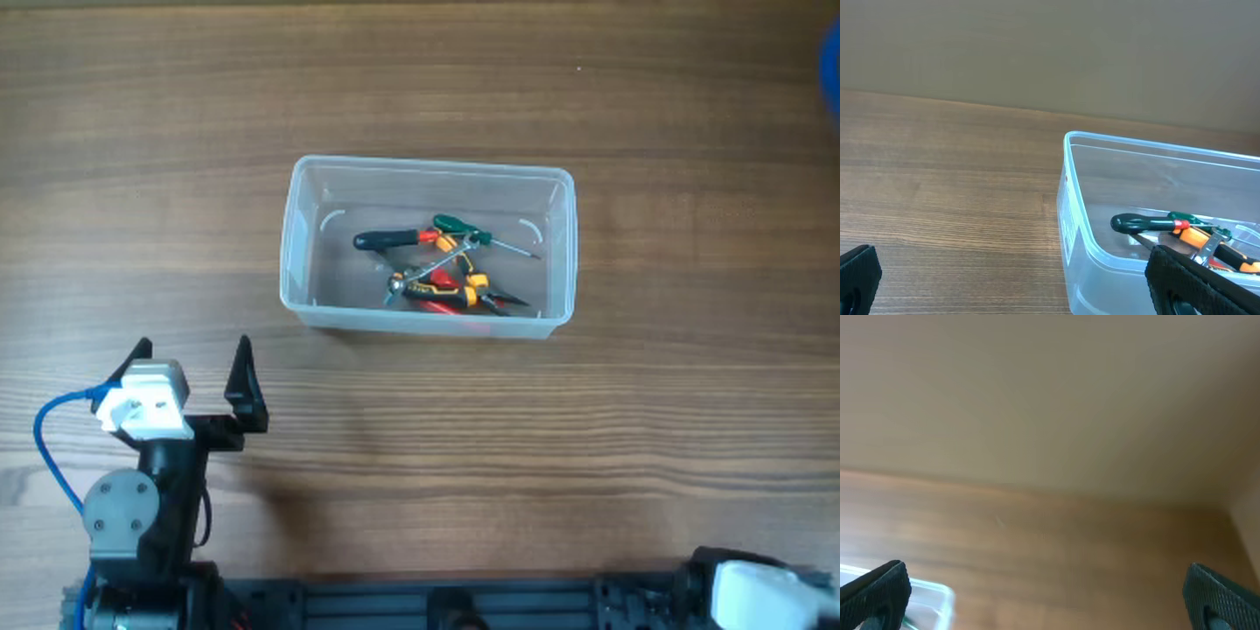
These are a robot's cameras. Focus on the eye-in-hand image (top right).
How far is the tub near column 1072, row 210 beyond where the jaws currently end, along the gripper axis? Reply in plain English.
Around 13.4 cm to go.

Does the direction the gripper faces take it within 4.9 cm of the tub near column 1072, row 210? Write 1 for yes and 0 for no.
0

